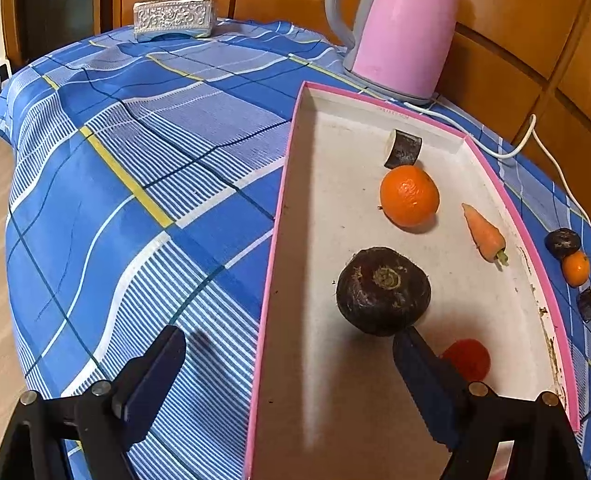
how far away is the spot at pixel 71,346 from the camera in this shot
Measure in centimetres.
Roughly 13.8 cm from the viewpoint.
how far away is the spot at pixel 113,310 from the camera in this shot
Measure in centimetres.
Roughly 13.5 cm from the viewpoint.
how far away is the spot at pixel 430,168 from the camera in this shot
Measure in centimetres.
Roughly 24.1 cm from the viewpoint.
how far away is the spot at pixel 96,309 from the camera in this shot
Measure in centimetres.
Roughly 14.0 cm from the viewpoint.
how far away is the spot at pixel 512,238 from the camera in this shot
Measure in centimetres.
Roughly 18.0 cm from the viewpoint.
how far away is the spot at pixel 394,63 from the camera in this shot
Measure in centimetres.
Roughly 30.9 cm from the viewpoint.
